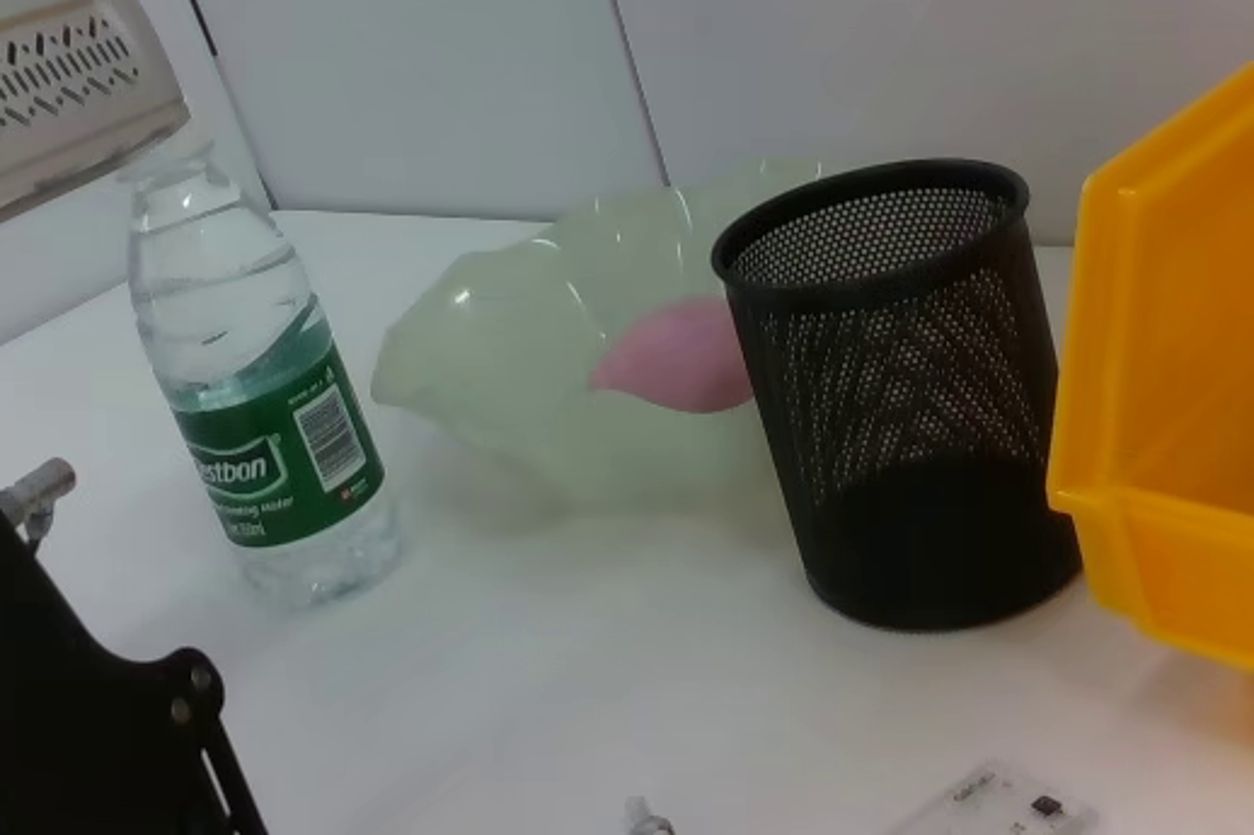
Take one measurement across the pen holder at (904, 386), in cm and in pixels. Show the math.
True span ~ 12.9 cm
Opposite edges: (860, 170), (938, 631)
Span in pixels = sqrt((938 - 860)**2 + (631 - 170)**2) = 468 px
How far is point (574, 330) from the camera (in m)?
0.61
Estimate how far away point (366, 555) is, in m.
0.50
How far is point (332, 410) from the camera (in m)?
0.49
